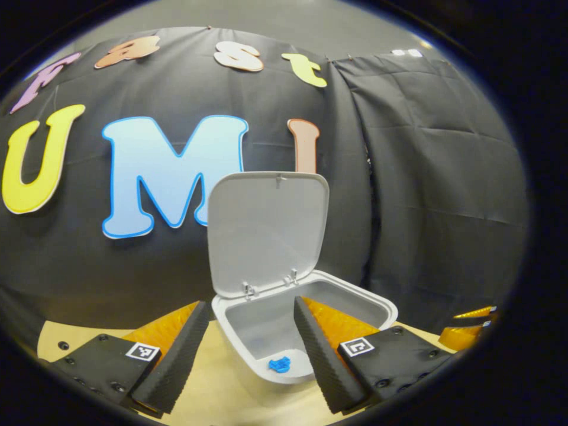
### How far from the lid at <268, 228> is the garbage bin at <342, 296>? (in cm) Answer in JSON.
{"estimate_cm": 18}

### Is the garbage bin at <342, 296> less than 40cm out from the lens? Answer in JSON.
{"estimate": true}

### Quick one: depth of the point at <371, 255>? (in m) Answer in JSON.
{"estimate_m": 0.84}

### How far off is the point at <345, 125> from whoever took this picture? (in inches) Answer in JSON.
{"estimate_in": 31}

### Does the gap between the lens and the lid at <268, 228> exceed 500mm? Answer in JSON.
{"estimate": false}

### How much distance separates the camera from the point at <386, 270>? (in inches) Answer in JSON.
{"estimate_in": 31}

